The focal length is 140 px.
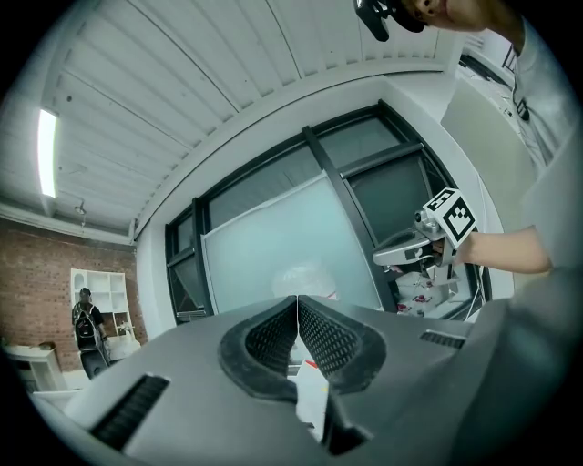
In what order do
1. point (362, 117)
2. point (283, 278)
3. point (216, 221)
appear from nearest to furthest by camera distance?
point (283, 278) → point (362, 117) → point (216, 221)

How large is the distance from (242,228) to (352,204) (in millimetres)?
1083

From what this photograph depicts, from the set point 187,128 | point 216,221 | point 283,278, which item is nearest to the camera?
point 283,278

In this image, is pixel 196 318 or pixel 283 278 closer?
pixel 283 278

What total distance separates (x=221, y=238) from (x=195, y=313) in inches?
41.00

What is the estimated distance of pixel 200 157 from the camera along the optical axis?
4.259 ft

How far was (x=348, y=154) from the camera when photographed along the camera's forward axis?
4.050ft

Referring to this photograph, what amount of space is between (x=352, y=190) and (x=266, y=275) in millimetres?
1042

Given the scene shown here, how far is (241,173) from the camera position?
5.173 feet

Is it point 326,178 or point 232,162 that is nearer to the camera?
point 326,178

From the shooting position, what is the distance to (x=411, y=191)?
2.975 feet

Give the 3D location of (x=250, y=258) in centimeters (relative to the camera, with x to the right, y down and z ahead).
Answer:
(-41.3, 26.9, 131.0)

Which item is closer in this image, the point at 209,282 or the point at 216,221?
the point at 209,282

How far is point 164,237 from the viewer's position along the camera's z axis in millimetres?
1842

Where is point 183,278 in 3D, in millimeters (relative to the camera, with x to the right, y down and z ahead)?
(-1595, 692, 1642)

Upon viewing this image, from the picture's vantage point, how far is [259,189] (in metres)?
1.52

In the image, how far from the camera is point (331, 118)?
1249 millimetres

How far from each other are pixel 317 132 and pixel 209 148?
120.0 centimetres

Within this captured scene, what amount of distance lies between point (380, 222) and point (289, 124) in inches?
51.65

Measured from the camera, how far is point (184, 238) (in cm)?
189.7

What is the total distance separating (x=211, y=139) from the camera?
1.22m

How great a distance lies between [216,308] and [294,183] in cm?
164.3

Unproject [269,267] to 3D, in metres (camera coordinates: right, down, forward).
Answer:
(-0.217, 0.334, 1.228)
